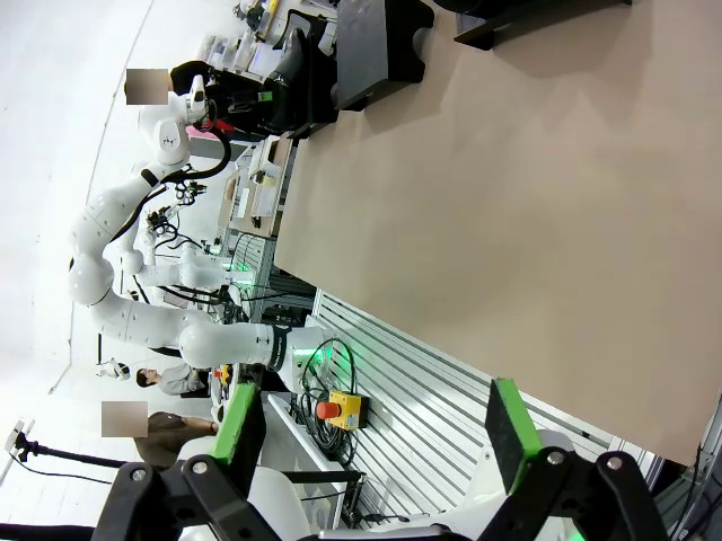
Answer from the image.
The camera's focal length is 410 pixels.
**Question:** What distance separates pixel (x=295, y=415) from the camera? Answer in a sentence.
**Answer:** Pixel (x=295, y=415) sits 117.7 cm from the camera.

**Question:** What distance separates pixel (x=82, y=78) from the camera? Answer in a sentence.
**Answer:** Pixel (x=82, y=78) sits 380.8 cm from the camera.

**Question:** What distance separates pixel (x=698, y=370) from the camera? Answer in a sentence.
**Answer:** Pixel (x=698, y=370) sits 21.1 cm from the camera.

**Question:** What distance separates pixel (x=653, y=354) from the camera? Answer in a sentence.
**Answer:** Pixel (x=653, y=354) sits 24.8 cm from the camera.

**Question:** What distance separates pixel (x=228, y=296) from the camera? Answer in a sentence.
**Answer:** Pixel (x=228, y=296) sits 226.3 cm from the camera.

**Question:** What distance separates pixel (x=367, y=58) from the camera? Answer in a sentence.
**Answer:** Pixel (x=367, y=58) sits 64.0 cm from the camera.

